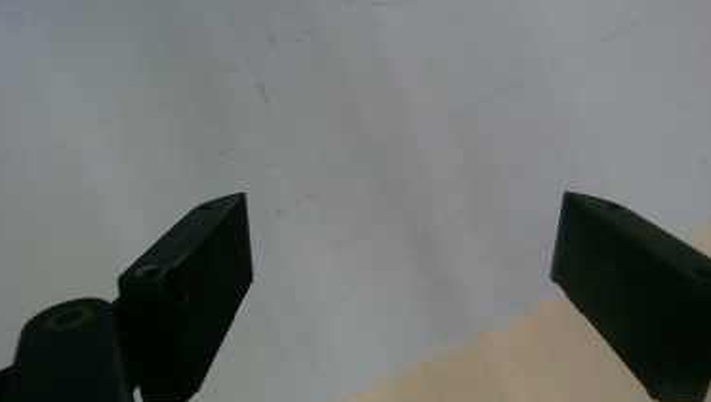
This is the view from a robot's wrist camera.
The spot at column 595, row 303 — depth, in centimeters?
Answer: 8.7
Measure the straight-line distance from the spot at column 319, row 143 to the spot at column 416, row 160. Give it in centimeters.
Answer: 5.7
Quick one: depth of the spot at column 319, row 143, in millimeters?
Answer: 239
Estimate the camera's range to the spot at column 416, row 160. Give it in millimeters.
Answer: 239
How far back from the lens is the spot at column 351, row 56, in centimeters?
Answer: 23.6
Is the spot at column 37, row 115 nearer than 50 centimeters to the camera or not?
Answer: Yes
